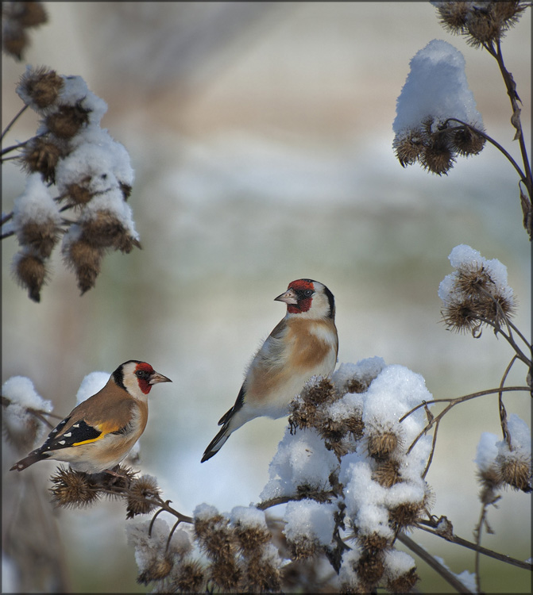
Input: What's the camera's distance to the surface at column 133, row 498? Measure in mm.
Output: 363 mm.
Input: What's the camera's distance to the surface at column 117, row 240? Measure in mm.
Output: 417 mm.
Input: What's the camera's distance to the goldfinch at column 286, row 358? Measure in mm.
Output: 508 mm.
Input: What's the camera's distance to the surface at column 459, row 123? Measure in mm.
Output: 369 mm.
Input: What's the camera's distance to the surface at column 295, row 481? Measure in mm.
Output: 387 mm.
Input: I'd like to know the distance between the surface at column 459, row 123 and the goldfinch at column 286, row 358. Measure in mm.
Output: 184 mm.
